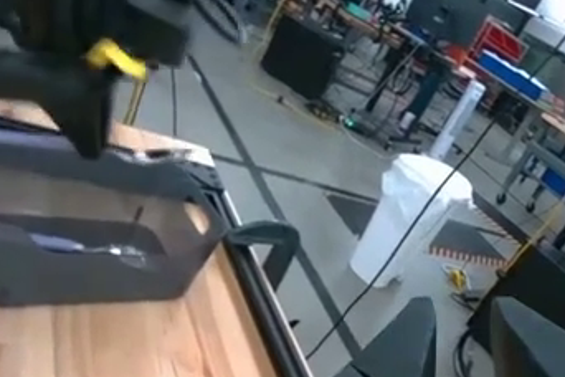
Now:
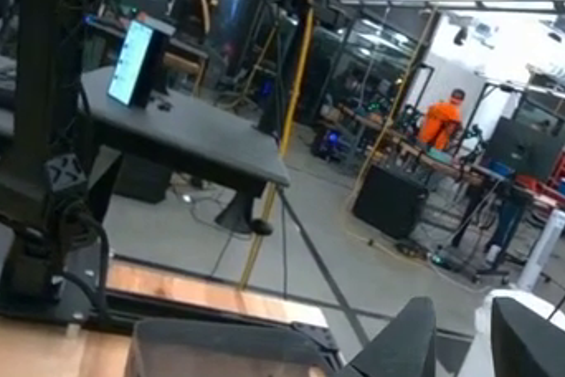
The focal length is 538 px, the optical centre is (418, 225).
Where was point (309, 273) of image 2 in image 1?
[210, 126]
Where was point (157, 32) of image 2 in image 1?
out of view
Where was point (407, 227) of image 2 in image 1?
[319, 86]
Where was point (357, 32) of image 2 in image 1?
out of view
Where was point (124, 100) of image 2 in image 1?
out of view
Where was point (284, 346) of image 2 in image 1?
[158, 179]
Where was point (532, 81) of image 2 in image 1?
out of view
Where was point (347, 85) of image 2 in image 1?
out of view
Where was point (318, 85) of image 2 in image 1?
out of view
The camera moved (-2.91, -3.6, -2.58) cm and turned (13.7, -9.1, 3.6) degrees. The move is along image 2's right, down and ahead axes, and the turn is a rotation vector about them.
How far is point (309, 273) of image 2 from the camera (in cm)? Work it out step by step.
Same point in image 1: (210, 126)
Lens distortion: small
Corrected for the turn = (210, 126) rotated by (-13.7, 9.1, -3.6) degrees = (304, 267)
Parallax in y = 267 − 273 = -6 px, too small to triangulate
Depth ≈ 339.6 cm
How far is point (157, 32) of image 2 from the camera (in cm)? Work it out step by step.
Same point in image 1: out of view, so can't triangulate
Depth ≈ 107.3 cm
